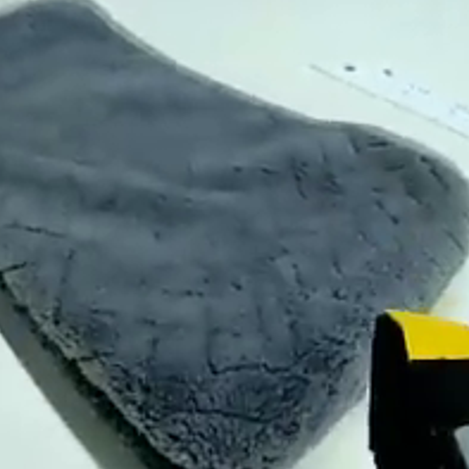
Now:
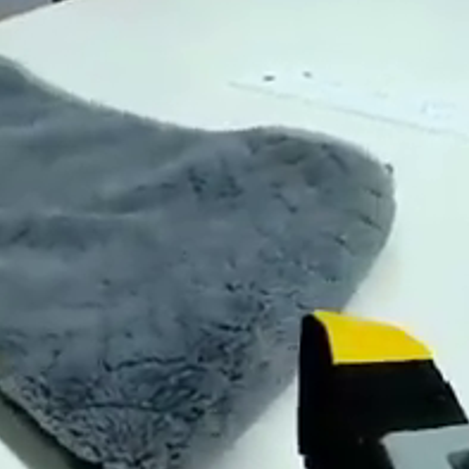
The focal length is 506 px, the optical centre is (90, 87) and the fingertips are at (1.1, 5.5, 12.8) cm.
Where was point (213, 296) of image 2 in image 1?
[320, 303]
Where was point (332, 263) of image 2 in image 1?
[424, 281]
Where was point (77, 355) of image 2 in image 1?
[178, 350]
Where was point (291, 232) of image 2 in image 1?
[397, 245]
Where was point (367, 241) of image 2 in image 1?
[453, 262]
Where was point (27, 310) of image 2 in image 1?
[117, 289]
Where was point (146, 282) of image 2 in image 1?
[249, 276]
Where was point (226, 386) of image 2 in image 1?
[324, 401]
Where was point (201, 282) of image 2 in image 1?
[307, 285]
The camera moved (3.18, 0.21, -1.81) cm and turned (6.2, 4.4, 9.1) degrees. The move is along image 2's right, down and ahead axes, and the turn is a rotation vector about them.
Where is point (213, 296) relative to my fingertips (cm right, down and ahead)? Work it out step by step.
In image 1: (320, 303)
Lens distortion: too large to triangulate
Depth by eye ≈ 15.3 cm
Right of the camera ≈ 4.0 cm
Down from the camera ≈ 6.9 cm
Offset = (right, down, depth) − fingertips = (4.0, 6.9, 15.3) − (1.1, 5.5, 12.8) = (2.9, 1.4, 2.5) cm
Would the fingertips close on that exact spot? no
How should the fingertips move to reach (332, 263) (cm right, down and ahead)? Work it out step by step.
In image 1: (424, 281)
Lens distortion: too large to triangulate
Depth by eye ≈ 16.4 cm
Right of the camera ≈ 8.9 cm
Down from the camera ≈ 6.5 cm
Offset = (right, down, depth) − fingertips = (8.9, 6.5, 16.4) − (1.1, 5.5, 12.8) = (7.8, 1.0, 3.6) cm
Would the fingertips close on that exact spot? no
